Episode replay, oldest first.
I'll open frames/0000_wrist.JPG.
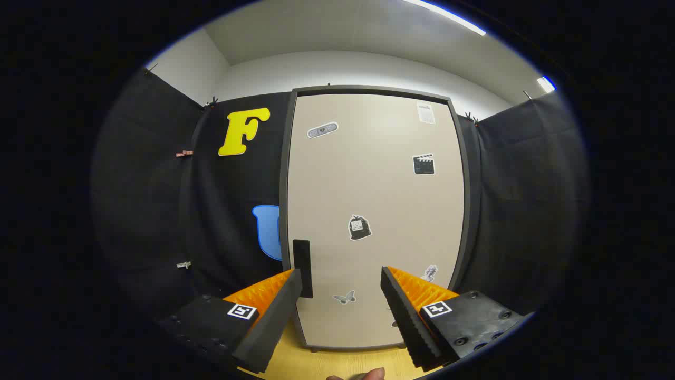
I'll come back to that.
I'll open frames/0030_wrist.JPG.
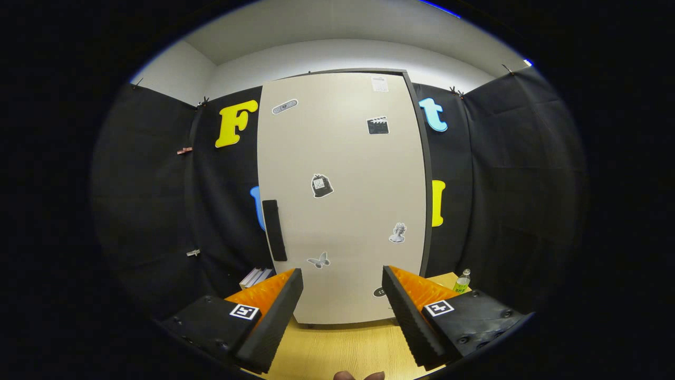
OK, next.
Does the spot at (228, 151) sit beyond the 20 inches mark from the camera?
yes
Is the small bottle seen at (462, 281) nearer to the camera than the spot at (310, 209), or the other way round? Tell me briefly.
That would be the spot at (310, 209).
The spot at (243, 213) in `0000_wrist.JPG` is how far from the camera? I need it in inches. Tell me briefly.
Looks like 28.1 inches.
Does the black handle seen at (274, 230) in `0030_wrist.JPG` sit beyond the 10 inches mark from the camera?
yes
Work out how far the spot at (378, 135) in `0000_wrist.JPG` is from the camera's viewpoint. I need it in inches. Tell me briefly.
It's about 11.9 inches away.
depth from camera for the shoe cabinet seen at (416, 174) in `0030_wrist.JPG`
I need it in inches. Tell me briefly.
About 12.9 inches from the camera.
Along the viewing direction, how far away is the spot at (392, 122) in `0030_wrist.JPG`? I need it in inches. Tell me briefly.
Looks like 12.7 inches.
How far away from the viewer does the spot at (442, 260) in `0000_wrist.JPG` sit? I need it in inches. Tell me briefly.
Depth: 11.4 inches.
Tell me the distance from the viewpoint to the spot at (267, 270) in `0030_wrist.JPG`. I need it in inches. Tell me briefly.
The spot at (267, 270) in `0030_wrist.JPG` sits about 22.6 inches away.
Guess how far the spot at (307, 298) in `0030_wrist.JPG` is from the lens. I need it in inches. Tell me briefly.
Roughly 15.3 inches from the viewpoint.
